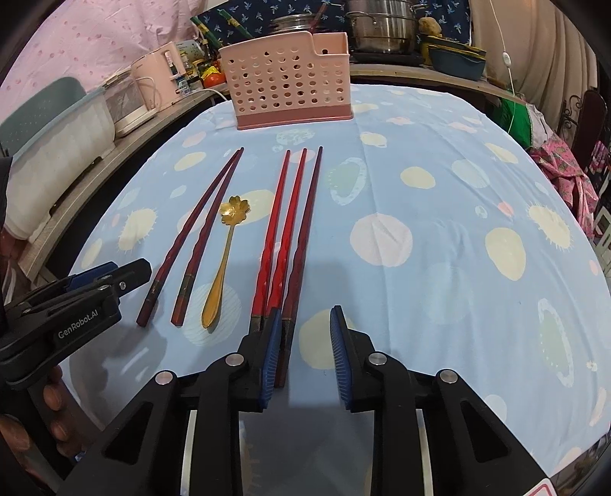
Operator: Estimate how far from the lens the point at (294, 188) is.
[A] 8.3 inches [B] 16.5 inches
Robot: A
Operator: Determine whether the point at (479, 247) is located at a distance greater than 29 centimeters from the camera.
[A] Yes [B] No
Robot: B
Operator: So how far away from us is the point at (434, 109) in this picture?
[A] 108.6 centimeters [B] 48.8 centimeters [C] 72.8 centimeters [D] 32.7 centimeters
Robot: D
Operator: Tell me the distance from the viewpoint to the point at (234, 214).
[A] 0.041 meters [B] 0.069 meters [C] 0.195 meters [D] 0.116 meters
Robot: C
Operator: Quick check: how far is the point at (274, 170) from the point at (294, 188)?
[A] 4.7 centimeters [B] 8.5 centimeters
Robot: A
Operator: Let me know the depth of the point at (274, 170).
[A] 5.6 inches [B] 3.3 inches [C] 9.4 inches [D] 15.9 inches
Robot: C
